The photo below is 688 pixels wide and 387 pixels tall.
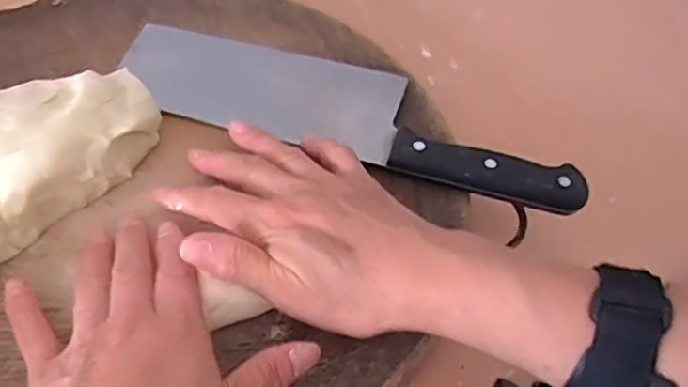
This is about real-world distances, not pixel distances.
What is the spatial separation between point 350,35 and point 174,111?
14.2 cm

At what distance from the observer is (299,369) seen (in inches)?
11.08

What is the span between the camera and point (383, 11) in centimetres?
55.9

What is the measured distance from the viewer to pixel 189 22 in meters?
0.455

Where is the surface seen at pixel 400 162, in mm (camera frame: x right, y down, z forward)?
(32, -17, 380)

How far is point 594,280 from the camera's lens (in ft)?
0.890

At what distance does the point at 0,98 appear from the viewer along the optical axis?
0.325m

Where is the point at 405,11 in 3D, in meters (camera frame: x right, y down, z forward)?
(0.050, -0.151, 0.558)

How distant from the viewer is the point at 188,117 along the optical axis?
394 millimetres

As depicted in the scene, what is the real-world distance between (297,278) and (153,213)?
4.02 inches

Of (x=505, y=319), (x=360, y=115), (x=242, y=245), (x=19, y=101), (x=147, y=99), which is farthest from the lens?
(x=360, y=115)

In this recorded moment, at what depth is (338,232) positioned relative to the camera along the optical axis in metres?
0.294

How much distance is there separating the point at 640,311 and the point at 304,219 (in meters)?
0.141

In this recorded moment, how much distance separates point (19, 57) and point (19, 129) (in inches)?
4.93

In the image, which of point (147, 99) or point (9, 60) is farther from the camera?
point (9, 60)

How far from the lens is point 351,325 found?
0.286 m

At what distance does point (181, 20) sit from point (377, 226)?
245 millimetres

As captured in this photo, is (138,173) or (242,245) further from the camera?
(138,173)

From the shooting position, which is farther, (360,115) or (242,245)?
(360,115)

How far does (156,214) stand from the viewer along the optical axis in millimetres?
339

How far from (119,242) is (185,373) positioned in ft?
0.336

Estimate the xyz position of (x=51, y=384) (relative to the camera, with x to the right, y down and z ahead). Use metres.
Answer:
(-0.115, 0.075, 0.243)

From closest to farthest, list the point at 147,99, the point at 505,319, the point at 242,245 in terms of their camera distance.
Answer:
the point at 505,319
the point at 242,245
the point at 147,99
